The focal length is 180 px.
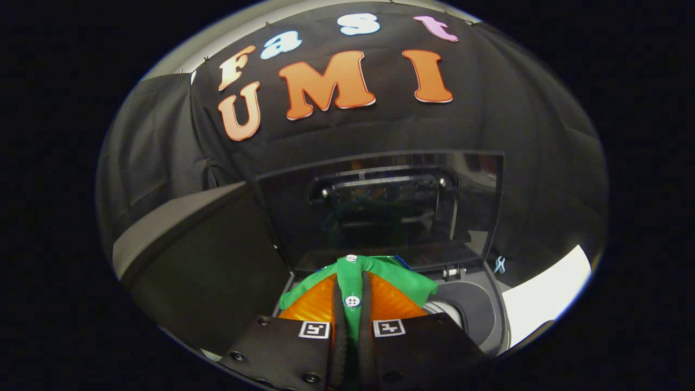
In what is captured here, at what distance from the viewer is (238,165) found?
2.735ft

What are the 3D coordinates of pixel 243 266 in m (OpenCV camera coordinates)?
(-0.216, 0.153, 0.270)

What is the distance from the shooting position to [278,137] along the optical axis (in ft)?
2.351

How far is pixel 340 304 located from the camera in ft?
0.303

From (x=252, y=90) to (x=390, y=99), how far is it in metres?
0.673

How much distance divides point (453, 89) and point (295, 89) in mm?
681

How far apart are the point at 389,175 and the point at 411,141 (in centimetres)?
48.4

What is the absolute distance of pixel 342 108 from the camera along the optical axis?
2.043 feet

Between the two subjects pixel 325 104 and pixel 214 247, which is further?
pixel 325 104

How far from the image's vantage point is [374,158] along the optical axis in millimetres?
259

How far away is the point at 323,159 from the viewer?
2.445 ft

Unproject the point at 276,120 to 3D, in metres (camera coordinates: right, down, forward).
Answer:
(-0.350, -0.412, 0.674)

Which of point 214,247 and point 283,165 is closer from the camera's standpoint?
point 214,247

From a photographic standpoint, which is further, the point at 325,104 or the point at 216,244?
the point at 325,104

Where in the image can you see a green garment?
[402,280]

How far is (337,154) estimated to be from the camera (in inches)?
28.54

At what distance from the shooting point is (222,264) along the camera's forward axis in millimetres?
226

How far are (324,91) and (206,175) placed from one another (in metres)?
0.870
